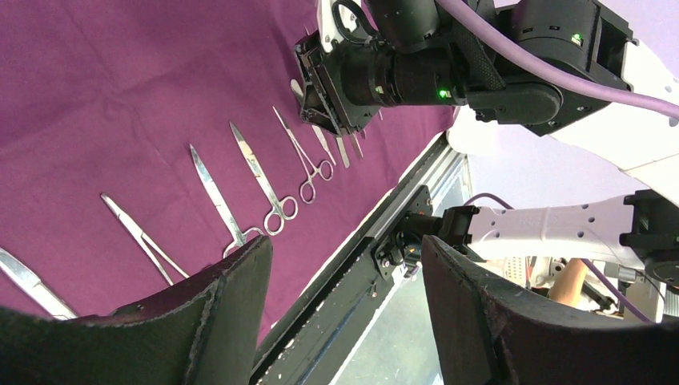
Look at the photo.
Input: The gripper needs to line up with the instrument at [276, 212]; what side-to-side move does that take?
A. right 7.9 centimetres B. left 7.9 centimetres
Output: B
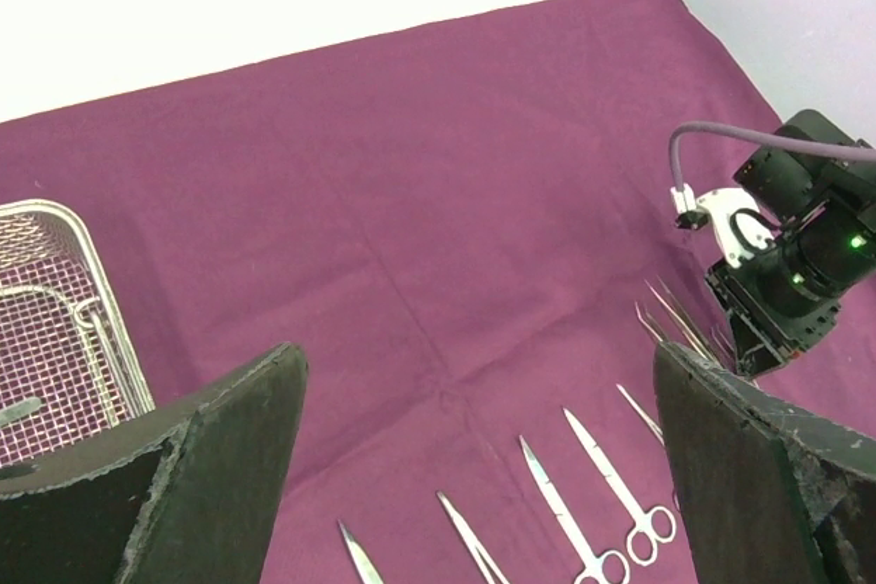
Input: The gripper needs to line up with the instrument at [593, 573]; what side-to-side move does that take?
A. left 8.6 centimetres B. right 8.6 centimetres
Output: B
